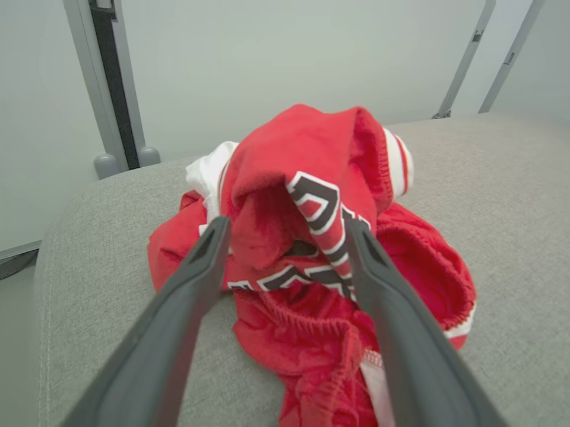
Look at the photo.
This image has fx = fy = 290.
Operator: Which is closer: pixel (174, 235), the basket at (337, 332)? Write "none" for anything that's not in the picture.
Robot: none
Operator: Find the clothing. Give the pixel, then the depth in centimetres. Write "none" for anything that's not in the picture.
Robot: (304, 149), 12.8cm
